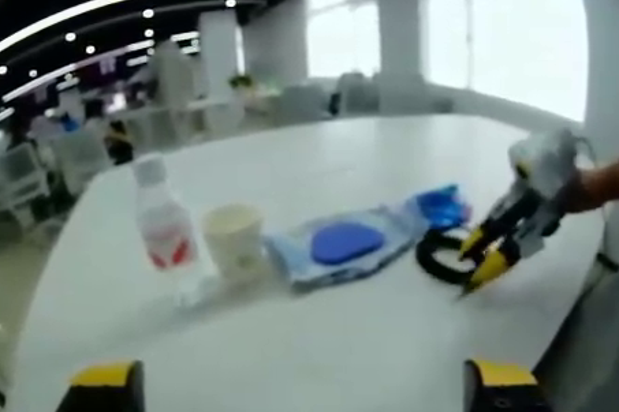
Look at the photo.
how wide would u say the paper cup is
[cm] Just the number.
5.9

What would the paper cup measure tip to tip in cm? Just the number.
9.7

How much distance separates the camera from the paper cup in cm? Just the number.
30.8

